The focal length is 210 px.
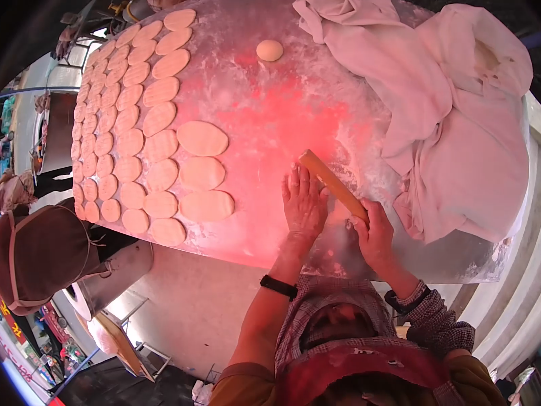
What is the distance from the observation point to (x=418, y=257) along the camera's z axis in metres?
0.400

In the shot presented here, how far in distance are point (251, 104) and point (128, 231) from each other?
57.5 centimetres

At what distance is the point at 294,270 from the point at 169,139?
450 mm

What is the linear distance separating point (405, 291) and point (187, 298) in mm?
2047

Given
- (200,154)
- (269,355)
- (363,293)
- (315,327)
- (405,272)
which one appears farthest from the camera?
(363,293)

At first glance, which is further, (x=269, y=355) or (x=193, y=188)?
(x=193, y=188)

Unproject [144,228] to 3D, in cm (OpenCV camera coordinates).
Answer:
(-40.4, 7.4, 57.1)

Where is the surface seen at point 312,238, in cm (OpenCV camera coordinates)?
(8.3, 7.0, 40.0)

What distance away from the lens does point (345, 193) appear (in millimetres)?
347

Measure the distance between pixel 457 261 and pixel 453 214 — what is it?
168mm

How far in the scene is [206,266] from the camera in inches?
62.44

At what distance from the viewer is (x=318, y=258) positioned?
18.33 inches

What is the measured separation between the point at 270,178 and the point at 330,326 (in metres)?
0.369

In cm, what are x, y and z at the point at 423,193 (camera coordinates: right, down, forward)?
(31.4, -2.5, 34.2)

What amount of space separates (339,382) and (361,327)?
27.9 cm

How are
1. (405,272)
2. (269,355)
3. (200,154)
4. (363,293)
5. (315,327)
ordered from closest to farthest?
(269,355) < (405,272) < (315,327) < (200,154) < (363,293)

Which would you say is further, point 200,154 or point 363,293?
point 363,293

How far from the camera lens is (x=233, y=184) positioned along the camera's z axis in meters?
0.475

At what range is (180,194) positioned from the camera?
0.516 m

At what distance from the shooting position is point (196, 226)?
523 mm

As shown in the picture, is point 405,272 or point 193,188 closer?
point 405,272

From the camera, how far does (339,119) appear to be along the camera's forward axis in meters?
0.397

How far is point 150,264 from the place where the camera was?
174.0 centimetres
